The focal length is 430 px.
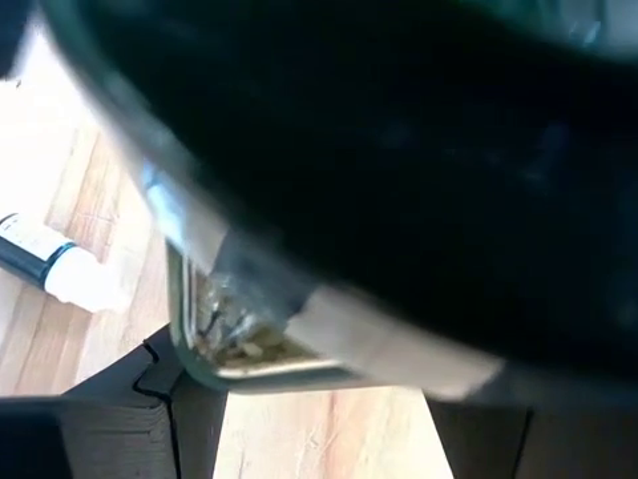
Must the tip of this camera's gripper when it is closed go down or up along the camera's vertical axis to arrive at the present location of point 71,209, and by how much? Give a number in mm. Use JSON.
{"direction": "up", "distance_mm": 30}

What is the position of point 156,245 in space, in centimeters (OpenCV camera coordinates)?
(-6.2, 0.2, 16.0)

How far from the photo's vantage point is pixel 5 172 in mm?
156

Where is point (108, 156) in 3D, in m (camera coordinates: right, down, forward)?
(-0.085, -0.034, 0.169)

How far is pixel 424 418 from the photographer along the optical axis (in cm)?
16.0

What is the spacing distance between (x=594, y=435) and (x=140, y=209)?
0.155 meters

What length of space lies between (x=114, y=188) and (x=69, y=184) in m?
0.017

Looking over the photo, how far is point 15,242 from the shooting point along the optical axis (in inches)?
5.14

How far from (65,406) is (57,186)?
152mm

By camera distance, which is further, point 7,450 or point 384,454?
point 384,454

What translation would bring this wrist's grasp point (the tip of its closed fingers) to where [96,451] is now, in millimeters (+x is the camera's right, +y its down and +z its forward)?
(-25, 2, -70)

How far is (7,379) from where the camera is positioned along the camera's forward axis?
0.132 meters

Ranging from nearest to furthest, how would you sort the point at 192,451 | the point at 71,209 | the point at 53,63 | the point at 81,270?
the point at 192,451 < the point at 81,270 < the point at 71,209 < the point at 53,63

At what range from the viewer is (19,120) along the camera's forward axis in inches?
6.52

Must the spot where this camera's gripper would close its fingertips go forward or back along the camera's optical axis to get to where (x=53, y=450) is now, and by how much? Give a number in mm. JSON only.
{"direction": "back", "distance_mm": 75}

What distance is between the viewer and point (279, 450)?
0.144 metres

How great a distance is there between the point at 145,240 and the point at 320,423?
9.3 cm

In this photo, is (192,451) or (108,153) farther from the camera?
(108,153)

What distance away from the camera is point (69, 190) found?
16.0cm

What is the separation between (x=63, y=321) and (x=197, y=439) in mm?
99

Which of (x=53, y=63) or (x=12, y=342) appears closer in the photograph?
(x=12, y=342)

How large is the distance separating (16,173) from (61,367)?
0.078m

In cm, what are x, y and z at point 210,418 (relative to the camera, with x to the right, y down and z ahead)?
(-2.0, 3.3, 7.8)

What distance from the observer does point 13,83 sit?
17.0 centimetres

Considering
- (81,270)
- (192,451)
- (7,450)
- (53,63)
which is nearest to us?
(7,450)

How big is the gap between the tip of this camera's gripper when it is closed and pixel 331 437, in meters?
0.065

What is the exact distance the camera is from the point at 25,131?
6.48 inches
